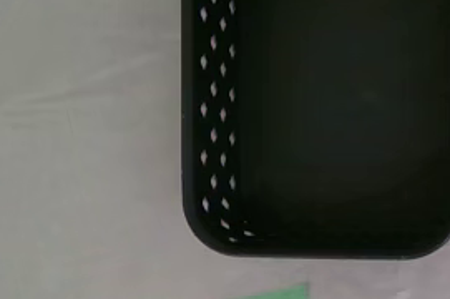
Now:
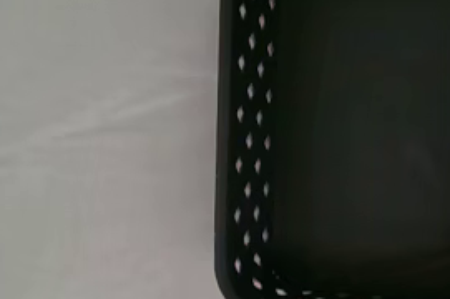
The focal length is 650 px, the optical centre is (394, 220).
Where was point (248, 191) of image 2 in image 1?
[214, 137]
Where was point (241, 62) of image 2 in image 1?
[203, 14]
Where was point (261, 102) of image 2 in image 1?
[224, 54]
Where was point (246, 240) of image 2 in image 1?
[213, 183]
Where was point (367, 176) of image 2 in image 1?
[328, 123]
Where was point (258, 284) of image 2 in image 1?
[226, 225]
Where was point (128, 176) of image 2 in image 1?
[102, 136]
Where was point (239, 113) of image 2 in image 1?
[203, 62]
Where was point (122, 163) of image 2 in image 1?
[95, 124]
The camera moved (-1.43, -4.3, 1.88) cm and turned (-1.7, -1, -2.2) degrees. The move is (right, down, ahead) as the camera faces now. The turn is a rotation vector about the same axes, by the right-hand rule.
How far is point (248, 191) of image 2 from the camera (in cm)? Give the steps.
In image 1: (214, 137)
Lens distortion: small
Corrected for the turn = (214, 137) rotated by (1.7, 1, 2.2) degrees = (229, 111)
Shift in y = 111 - 191 = -80 px
Pixels from centre = 111 - 220 = -109 px
Depth = (focal length * move down - pixels from centre * move ahead) / shift = (650 * (-4.3) - (-109) * 1.88) / (-80) = (-2795 - (-204.92)) / (-80) = -2590.08 / (-80) = 32.4 cm
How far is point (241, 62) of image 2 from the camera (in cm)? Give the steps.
In image 1: (203, 14)
Lens distortion: small
Corrected for the turn = (203, 14) rotated by (1.7, 1, 2.2) degrees = (222, -13)
Shift in y = -13 - 62 = -75 px
Pixels from centre = -13 - 220 = -233 px
Depth = (focal length * move down - pixels from centre * move ahead) / shift = (650 * (-4.3) - (-233) * 1.88) / (-75) = (-2795 - (-438.04)) / (-75) = -2356.96 / (-75) = 31.4 cm
